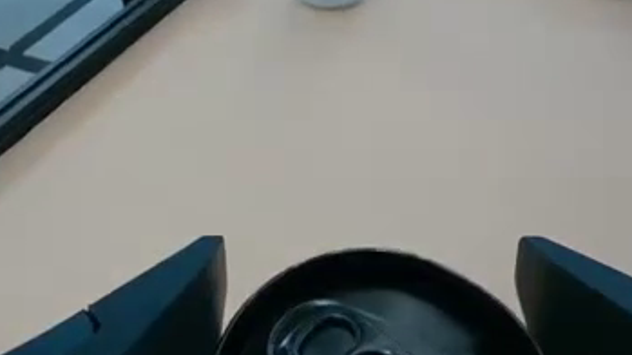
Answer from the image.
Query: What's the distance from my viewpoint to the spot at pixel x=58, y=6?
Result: 195.1 cm.
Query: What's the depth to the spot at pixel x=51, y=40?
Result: 180.5 cm.
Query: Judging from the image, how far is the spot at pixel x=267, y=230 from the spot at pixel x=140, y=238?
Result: 6.9 cm.
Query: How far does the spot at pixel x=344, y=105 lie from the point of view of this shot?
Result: 40.4 cm.
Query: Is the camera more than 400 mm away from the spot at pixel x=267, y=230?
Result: No.
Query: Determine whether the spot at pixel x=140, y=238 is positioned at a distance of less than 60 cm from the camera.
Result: Yes.
